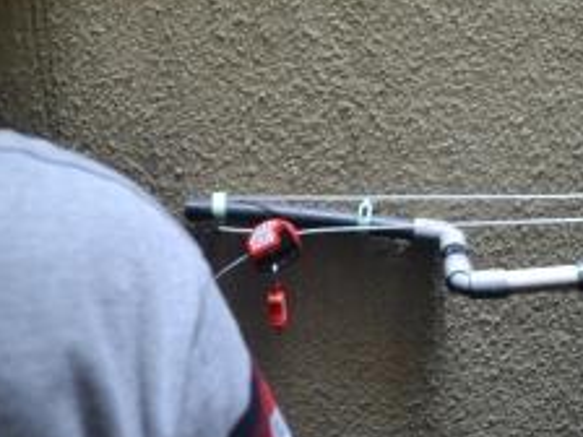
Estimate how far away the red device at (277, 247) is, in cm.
124.0
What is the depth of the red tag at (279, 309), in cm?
124.0
